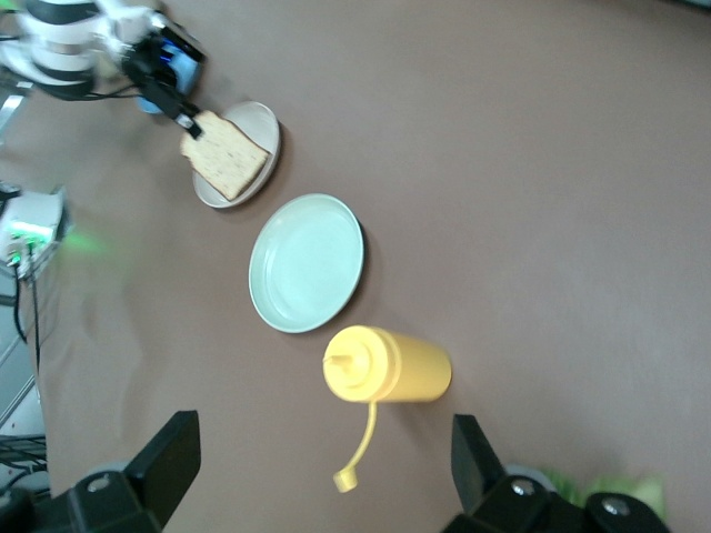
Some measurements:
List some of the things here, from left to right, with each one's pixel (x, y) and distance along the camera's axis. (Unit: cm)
- white plate: [253, 118], 76.4 cm
- light blue plate: [306, 264], 61.7 cm
- yellow squeeze bottle: [371, 365], 34.6 cm
- green object: [649, 490], 36.1 cm

